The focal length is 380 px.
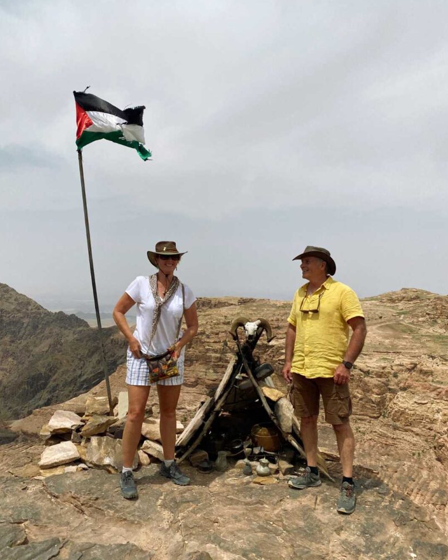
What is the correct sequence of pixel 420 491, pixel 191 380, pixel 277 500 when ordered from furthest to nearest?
pixel 191 380, pixel 420 491, pixel 277 500

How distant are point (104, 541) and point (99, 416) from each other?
8.66 ft

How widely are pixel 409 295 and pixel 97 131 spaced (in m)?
27.6

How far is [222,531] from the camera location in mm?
3706

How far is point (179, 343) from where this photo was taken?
14.7 ft

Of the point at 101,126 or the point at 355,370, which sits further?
the point at 355,370

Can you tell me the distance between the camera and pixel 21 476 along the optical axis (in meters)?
4.91

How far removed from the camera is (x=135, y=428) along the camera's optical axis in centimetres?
434

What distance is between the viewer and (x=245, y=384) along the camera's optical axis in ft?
18.4

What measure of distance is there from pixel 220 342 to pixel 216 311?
721 centimetres

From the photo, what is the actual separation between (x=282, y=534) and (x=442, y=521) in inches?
96.1

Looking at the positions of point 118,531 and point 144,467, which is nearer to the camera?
point 118,531

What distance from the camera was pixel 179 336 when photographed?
4755mm

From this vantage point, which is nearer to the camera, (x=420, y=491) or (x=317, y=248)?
(x=317, y=248)

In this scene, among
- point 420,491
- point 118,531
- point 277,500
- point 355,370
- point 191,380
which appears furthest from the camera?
point 191,380

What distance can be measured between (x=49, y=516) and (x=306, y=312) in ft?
11.4

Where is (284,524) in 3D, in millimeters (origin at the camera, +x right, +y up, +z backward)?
(617, -2495, -3878)

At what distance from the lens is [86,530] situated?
3.69 m

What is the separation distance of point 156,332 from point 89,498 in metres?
1.98

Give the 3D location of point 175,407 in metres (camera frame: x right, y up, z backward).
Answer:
(-0.60, -1.56, -4.65)

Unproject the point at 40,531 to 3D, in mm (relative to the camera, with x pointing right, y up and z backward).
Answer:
(-1769, -2426, -3668)

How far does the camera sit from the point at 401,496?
4.60 metres

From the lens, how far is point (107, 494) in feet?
14.3
